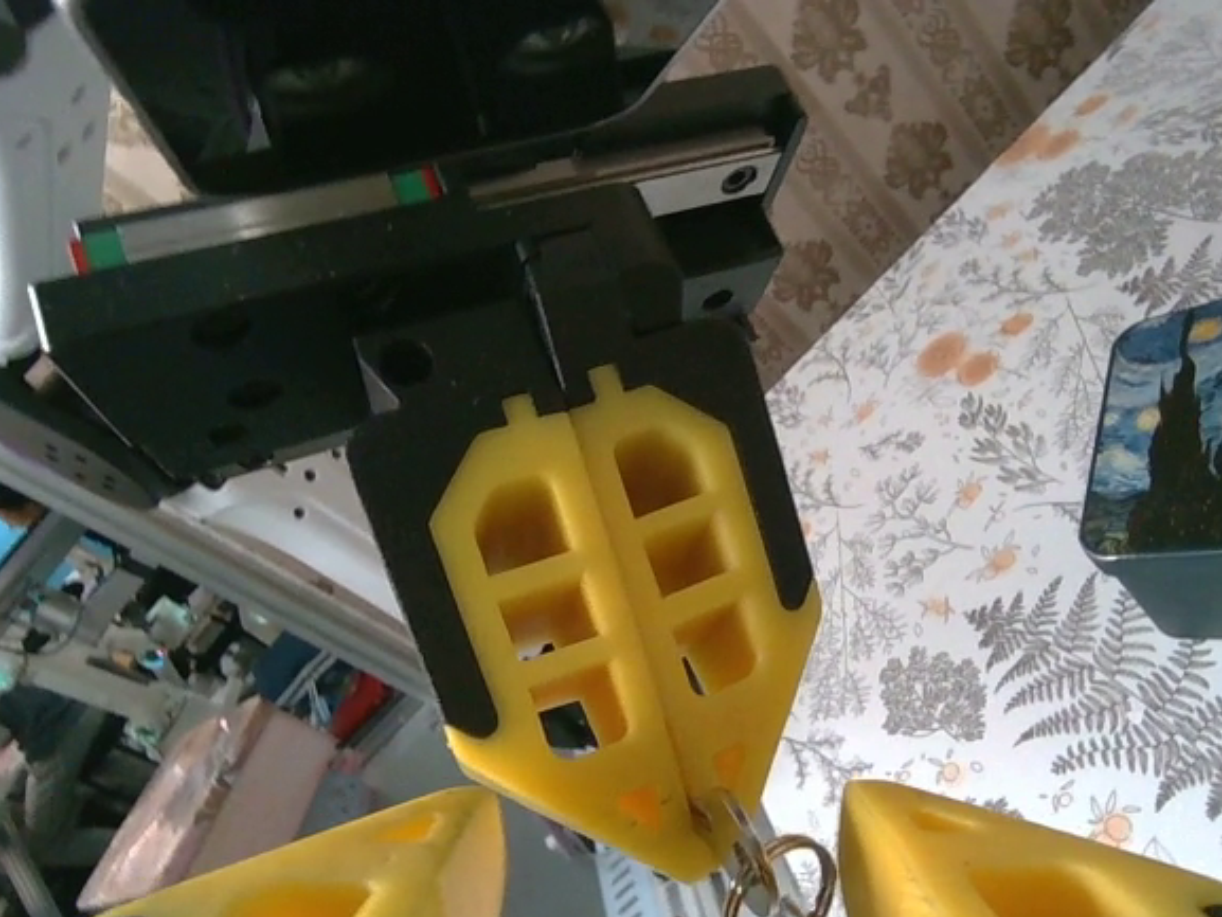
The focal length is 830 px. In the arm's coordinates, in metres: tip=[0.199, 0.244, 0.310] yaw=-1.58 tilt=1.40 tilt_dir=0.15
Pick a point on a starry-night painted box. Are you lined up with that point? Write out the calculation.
Starry-night painted box: pixel (1208, 509)
Spot straight below the gripper: (721, 853)
Offset right in the picture ~ 0.081 m
Offset up in the picture ~ 0.188 m
Picture right, in the arm's axes = (cos(yaw), sin(yaw)) = (cos(-1.58), sin(-1.58)) = (-0.009, -1.000)
Picture up, in the arm's axes = (-sin(yaw), cos(yaw)) = (1.000, -0.009)
Move = offset right * picture right + offset up * picture up = 0.081 * (-0.009, -1.000) + 0.188 * (1.000, -0.009) = (0.187, -0.083) m
New position = tip + move = (0.199, 0.244) + (0.187, -0.083) = (0.386, 0.161) m
Length of the move = sqrt(0.187**2 + (-0.083)**2) = 0.205 m
Lined up (within 0.02 m)? 0.205 >= 0.02, so no
